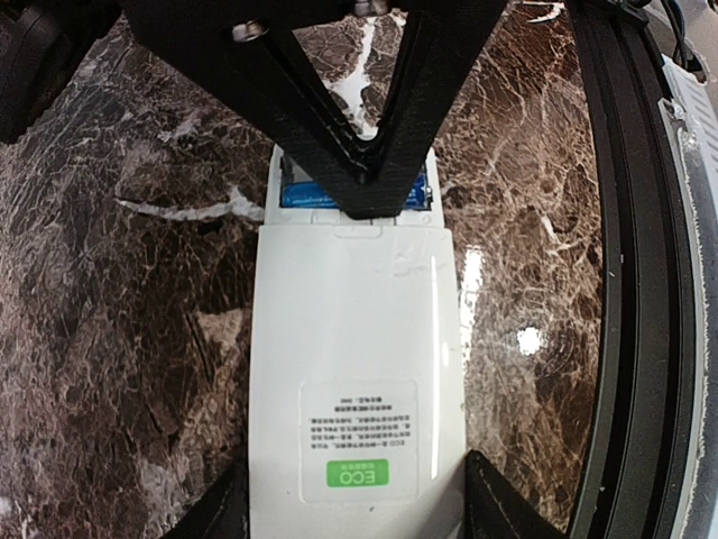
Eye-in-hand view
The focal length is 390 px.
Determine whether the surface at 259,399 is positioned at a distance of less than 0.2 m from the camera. yes
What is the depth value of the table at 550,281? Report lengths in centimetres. ~12.2 cm
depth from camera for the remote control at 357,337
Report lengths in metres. ~0.094 m
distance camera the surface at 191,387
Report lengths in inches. ~4.0 in
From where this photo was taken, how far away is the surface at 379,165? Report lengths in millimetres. ~90 mm
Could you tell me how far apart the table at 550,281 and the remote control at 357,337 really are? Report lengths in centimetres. ~7.5 cm
